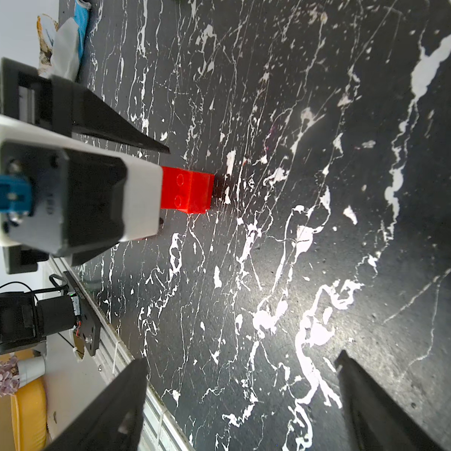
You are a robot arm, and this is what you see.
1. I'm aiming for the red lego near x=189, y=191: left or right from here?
left
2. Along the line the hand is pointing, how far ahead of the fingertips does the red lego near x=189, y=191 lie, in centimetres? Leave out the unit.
13.2
